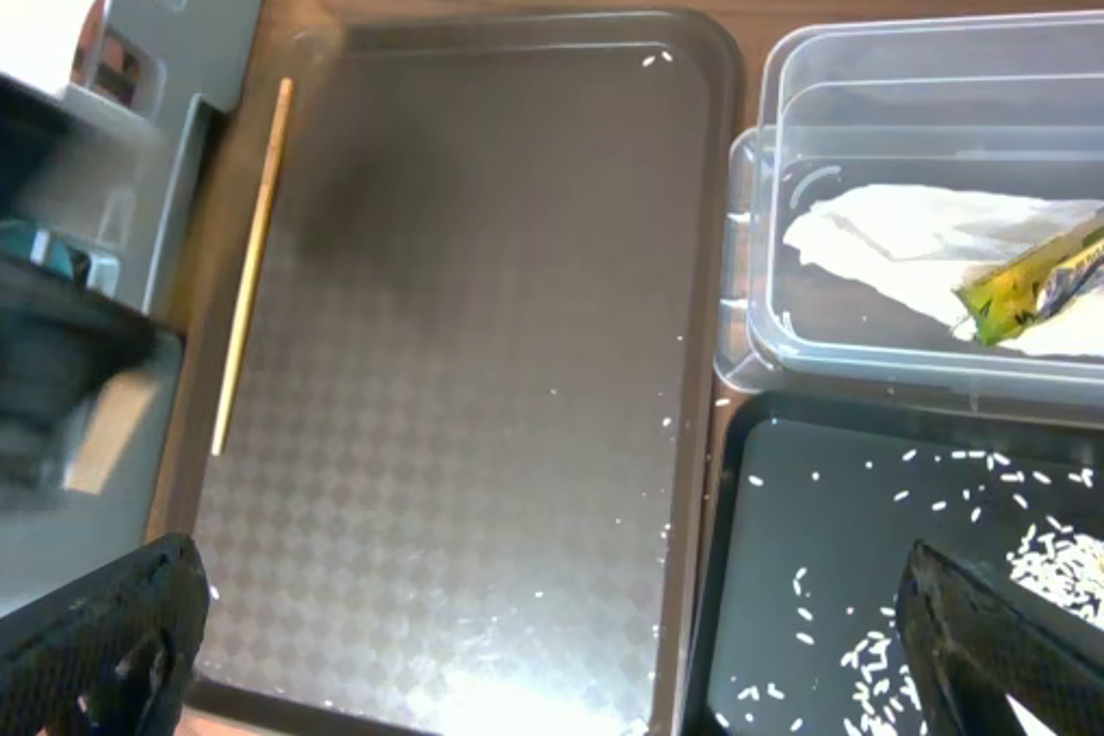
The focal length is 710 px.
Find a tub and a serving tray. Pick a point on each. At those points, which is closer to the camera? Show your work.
Tub: at (940, 363), depth ~ 26.4 cm
Serving tray: at (486, 305), depth ~ 39.2 cm
Comparison: 26.4 < 39.2
Answer: tub
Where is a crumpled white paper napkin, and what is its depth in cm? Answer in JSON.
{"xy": [907, 239], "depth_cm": 32.2}
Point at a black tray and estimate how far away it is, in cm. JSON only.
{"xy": [788, 671], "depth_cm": 32.1}
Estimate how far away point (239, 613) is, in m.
0.393
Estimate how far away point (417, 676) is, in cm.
36.1
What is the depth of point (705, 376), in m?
0.356
